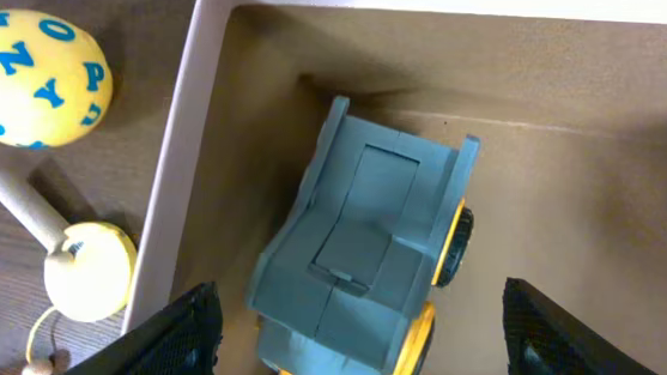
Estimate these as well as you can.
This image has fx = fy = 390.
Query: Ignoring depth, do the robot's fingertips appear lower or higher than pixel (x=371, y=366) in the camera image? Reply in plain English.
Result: The robot's fingertips are higher in the camera image.
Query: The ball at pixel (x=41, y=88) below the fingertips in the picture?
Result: No.
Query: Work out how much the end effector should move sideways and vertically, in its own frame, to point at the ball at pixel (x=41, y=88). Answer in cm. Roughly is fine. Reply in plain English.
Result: It's 14 cm to the left and 3 cm up in the gripper's frame.
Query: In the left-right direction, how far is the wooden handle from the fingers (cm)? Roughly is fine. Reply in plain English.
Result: Best guess: 18 cm to the left.
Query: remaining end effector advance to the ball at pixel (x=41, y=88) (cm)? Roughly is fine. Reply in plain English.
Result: It's 10 cm.
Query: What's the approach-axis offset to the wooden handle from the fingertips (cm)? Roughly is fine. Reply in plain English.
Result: Estimated 11 cm.
